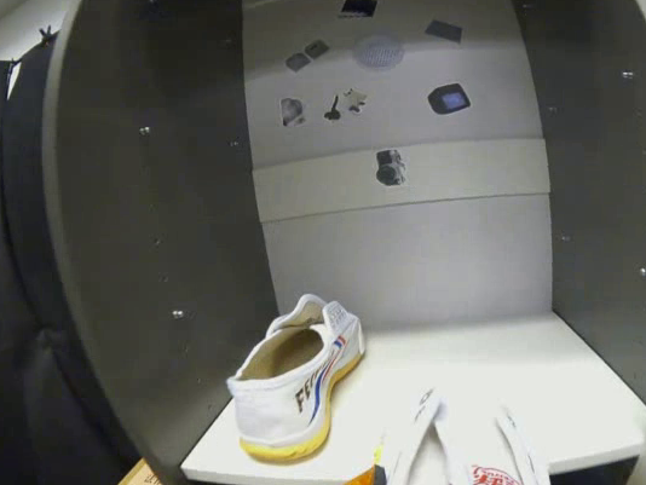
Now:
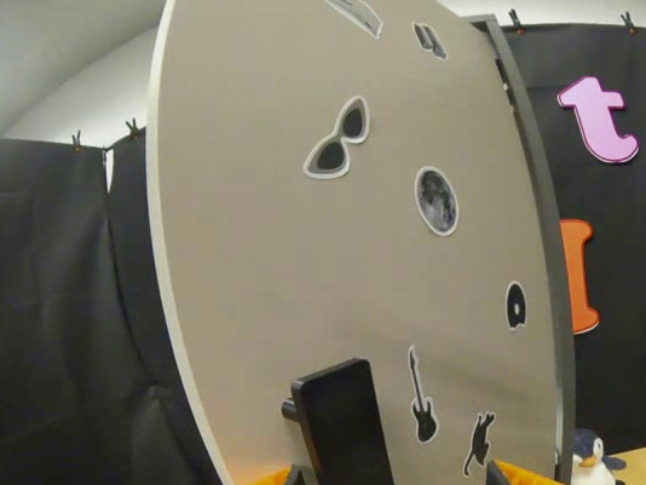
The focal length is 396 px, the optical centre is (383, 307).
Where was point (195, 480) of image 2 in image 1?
[99, 441]
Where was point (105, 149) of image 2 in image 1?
[14, 61]
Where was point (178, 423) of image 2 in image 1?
[75, 378]
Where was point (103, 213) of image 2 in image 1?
out of view
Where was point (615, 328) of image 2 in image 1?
hidden
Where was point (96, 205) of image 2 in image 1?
out of view
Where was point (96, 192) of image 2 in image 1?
out of view
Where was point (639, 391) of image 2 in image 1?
out of view
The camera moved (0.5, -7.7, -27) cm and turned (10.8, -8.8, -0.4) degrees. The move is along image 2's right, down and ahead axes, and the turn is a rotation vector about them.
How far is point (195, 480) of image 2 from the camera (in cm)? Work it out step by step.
Same point in image 1: (99, 441)
Lens distortion: too large to triangulate
Estimated depth ≈ 102.6 cm
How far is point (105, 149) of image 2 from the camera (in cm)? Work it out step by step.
Same point in image 1: (14, 61)
Lens distortion: too large to triangulate
Estimated depth ≈ 101.5 cm
